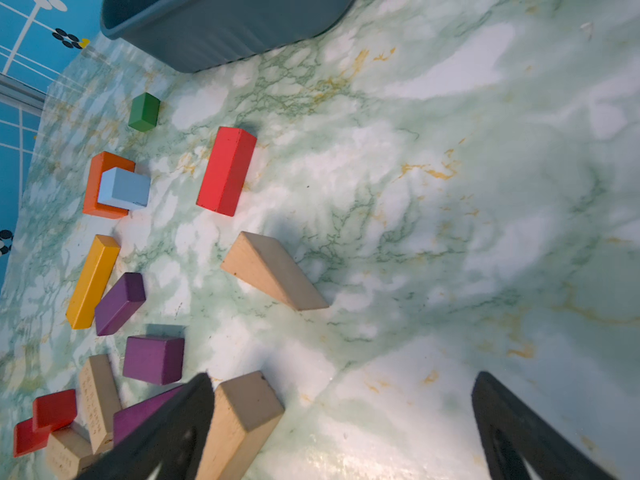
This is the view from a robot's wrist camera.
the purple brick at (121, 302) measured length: 6.8 centimetres.
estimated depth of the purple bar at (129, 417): 19.2 centimetres.
